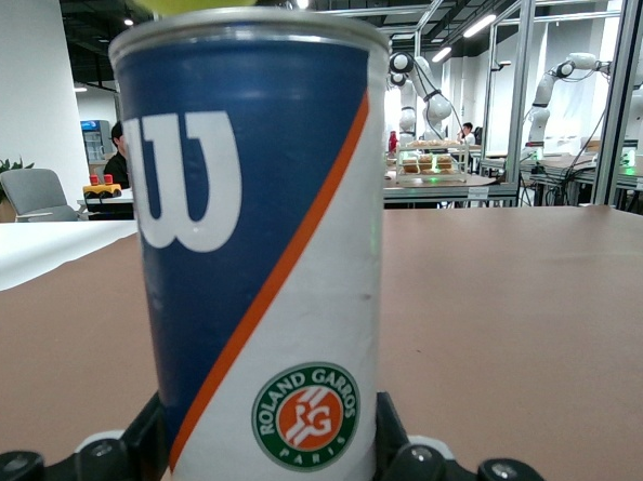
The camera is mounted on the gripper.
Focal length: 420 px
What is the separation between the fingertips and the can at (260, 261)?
The fingertips are 9.2 centimeters from the can at (260, 261).

